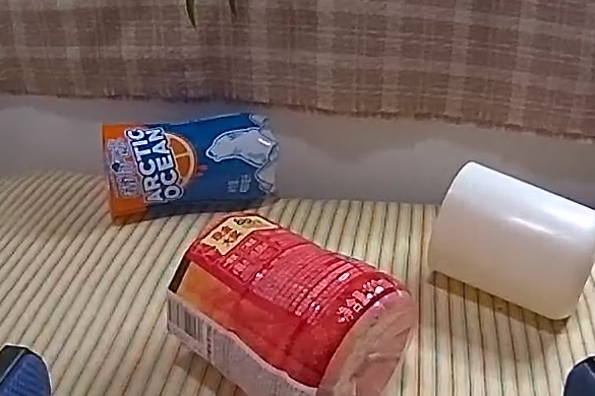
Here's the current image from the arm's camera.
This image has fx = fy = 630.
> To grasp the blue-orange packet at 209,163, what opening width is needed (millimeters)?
Just about 61 mm.
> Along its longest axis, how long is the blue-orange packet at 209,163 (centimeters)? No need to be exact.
Approximately 12 cm.
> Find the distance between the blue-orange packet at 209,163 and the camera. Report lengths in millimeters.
Roughly 425 mm.
